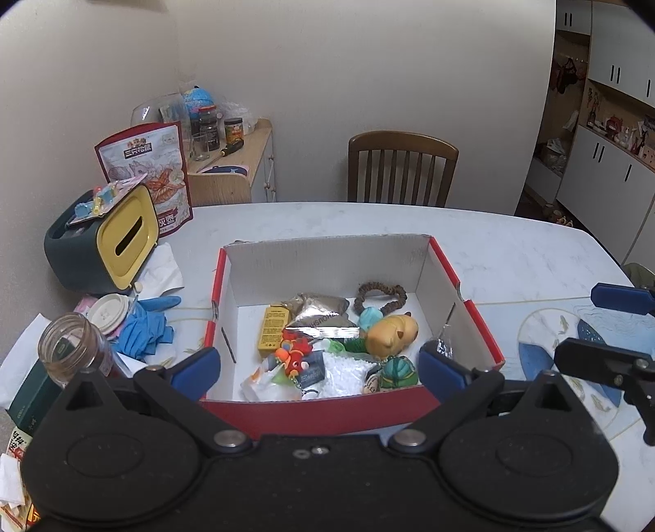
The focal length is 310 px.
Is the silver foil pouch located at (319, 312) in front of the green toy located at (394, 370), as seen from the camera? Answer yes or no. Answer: no
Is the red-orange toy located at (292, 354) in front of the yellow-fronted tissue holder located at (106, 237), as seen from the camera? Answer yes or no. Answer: yes
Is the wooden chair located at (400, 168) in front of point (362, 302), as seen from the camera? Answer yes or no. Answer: no
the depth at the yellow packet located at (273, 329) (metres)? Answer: about 0.366 metres
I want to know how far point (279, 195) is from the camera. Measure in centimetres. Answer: about 132.9 centimetres
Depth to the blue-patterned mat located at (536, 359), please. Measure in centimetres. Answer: about 36.6 centimetres
